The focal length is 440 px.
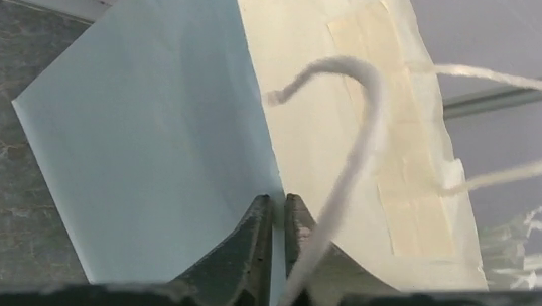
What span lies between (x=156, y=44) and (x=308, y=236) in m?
0.111

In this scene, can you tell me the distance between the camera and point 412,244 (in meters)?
0.252

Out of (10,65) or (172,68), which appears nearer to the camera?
(172,68)

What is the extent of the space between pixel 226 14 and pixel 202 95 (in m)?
0.033

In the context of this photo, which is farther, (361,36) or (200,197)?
(361,36)

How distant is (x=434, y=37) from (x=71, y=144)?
40.7 centimetres

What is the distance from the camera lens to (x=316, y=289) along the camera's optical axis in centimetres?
7.3

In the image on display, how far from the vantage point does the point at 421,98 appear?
0.230 m

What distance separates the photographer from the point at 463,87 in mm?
691

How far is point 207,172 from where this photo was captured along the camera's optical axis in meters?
0.176

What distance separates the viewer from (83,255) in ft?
1.079

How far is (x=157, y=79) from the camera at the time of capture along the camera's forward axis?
183 mm

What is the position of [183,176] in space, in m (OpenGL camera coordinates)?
(-0.038, -0.010, -0.190)

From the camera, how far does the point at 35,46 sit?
349mm

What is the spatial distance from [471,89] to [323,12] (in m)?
0.549

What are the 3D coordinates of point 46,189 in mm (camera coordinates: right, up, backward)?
(-174, -28, -341)

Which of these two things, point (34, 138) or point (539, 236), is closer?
point (34, 138)

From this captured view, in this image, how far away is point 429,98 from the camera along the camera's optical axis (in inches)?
9.10

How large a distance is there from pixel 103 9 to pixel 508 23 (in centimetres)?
41.7

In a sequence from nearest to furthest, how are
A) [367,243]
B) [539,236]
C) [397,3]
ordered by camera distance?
[397,3] → [367,243] → [539,236]

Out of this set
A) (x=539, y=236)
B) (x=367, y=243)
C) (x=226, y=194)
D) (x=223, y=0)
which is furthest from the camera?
(x=539, y=236)

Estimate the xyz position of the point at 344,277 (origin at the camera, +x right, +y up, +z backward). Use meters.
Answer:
(0.014, -0.023, -0.081)

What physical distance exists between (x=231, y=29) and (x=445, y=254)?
0.584 ft
